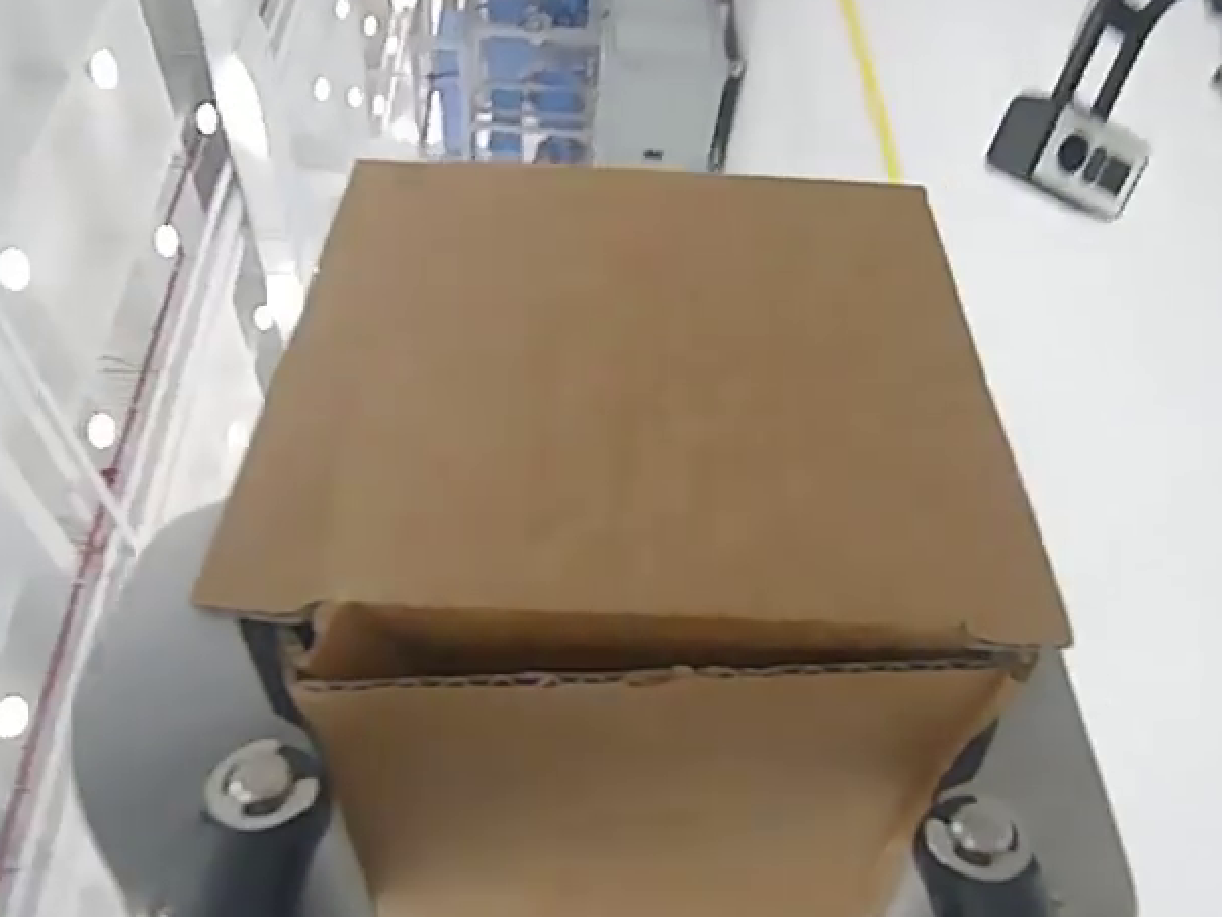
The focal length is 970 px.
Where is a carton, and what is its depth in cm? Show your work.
Pixel: (634, 442)
Edges: (210, 540), (1051, 563)
Apparent span = sqrt((1051 - 210)**2 + (563 - 540)**2) = 841 px
Real span ~ 8.5 cm
Distance from the camera = focal length * real span / apparent span = 970 * 8.5 / 841 = 9.8 cm
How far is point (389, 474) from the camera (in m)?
0.101
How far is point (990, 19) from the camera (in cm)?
255.0
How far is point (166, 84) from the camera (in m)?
8.065
